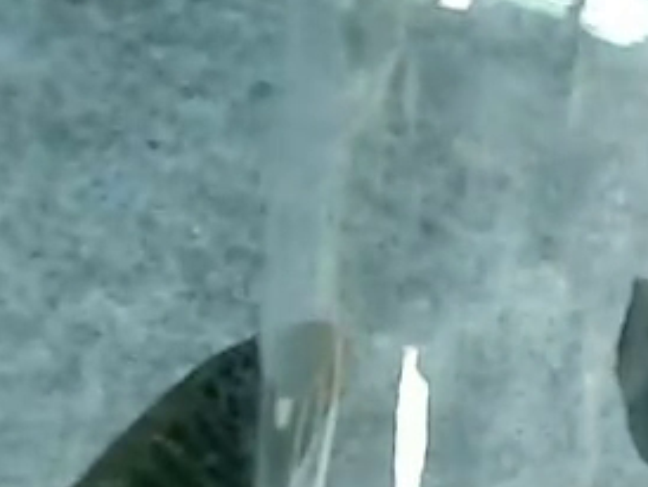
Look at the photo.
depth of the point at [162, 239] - 12 cm.
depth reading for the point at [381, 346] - 12 cm.
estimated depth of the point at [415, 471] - 12 cm.
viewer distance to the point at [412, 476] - 12 cm.
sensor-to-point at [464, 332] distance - 12 cm.
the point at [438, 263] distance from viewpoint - 11 cm.
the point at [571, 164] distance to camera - 11 cm.
